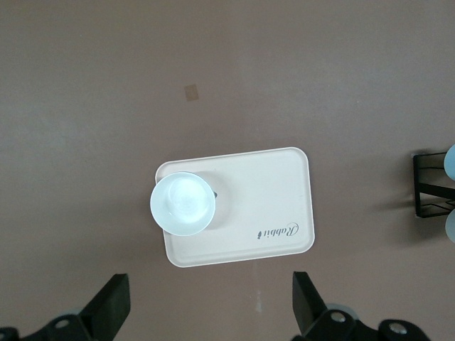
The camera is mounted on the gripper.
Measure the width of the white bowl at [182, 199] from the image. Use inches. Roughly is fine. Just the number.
5
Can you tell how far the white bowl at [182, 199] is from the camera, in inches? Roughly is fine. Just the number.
21
